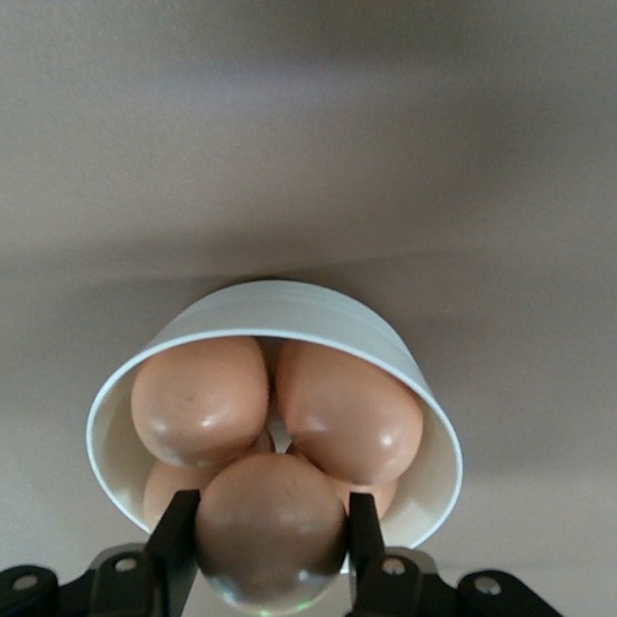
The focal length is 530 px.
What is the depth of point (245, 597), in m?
0.130
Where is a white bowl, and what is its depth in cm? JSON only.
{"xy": [270, 307], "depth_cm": 15.2}
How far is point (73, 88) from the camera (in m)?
0.147
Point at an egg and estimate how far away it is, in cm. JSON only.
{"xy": [355, 422], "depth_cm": 14.8}
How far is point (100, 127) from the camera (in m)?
0.153
